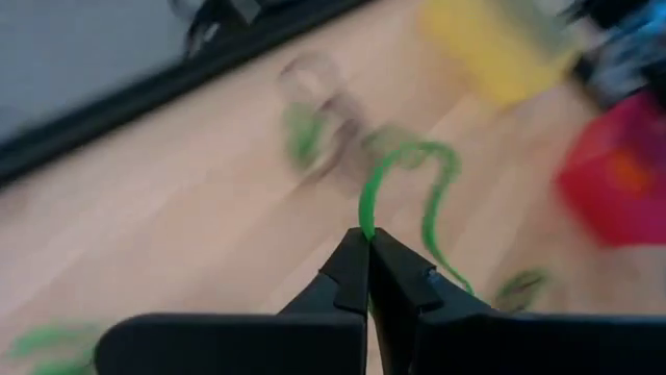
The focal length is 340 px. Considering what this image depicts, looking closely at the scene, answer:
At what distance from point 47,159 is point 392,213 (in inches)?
10.21

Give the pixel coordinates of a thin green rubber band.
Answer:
[367,202]

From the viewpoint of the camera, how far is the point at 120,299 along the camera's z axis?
20.8 centimetres

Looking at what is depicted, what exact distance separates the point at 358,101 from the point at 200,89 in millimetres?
148

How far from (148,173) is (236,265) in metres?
0.091

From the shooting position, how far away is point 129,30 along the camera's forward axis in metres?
0.267

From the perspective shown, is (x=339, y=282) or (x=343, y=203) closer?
(x=339, y=282)

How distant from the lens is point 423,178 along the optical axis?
33.7 cm

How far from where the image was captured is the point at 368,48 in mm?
372

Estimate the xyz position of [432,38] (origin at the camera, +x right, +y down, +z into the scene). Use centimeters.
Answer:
(12.2, -19.3, 42.4)

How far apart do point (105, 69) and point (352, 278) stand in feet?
0.889

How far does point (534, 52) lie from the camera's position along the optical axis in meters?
0.450

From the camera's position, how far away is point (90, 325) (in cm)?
19.8

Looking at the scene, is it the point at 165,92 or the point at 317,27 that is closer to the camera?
the point at 165,92

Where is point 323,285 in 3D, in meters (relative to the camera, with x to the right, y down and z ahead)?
(-0.003, 0.019, 0.068)

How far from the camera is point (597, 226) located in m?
0.396

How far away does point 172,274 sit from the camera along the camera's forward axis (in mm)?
223

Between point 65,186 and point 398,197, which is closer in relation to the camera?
point 65,186
